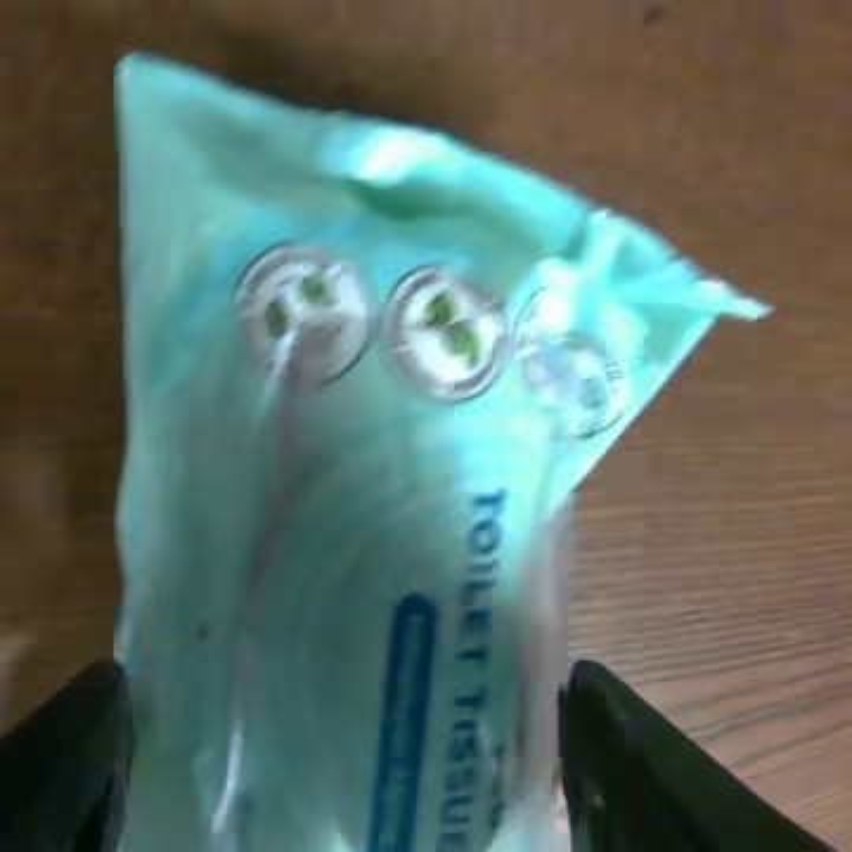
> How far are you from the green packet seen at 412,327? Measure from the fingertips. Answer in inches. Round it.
Distance is 2 in.
